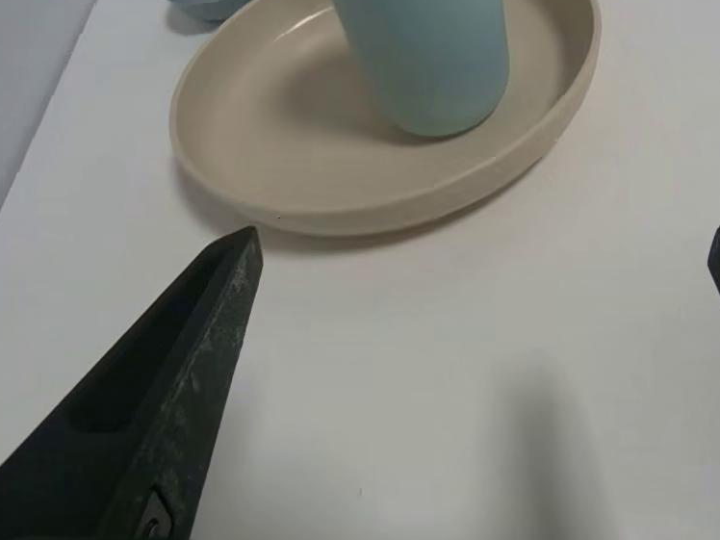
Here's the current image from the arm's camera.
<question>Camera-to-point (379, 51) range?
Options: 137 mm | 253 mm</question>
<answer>253 mm</answer>
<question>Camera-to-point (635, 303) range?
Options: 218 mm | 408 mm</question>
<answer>218 mm</answer>
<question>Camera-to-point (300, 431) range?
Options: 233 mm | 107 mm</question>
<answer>233 mm</answer>
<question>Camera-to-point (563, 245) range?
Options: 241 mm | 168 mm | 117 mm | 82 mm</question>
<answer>241 mm</answer>
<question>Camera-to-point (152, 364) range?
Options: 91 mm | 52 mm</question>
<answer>91 mm</answer>
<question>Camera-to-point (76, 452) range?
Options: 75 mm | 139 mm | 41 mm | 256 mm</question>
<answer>75 mm</answer>
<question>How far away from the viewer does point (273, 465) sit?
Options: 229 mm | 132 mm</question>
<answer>229 mm</answer>
